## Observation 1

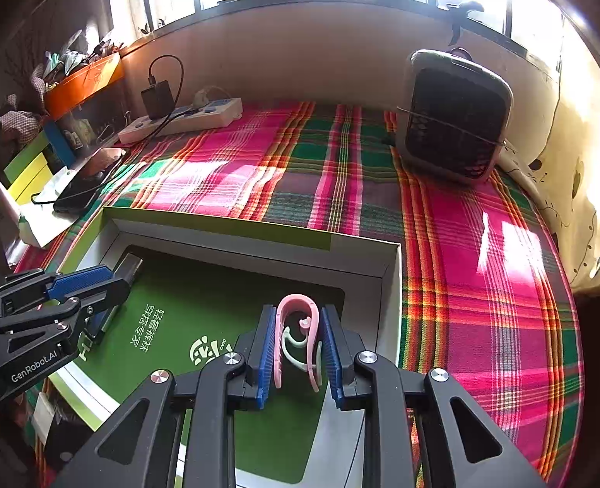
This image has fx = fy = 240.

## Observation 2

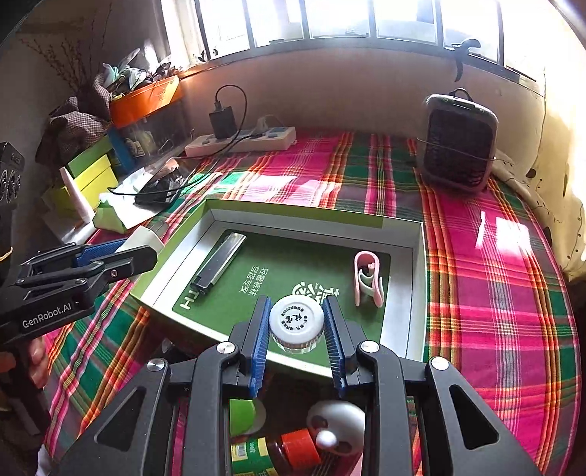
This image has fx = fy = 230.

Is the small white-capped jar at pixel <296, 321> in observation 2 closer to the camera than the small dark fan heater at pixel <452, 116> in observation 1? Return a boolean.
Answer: true
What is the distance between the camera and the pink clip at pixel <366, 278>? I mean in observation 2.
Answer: 0.184 meters
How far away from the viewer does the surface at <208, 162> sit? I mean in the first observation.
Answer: 0.249 meters
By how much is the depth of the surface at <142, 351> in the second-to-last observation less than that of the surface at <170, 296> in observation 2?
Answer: 0.094 meters
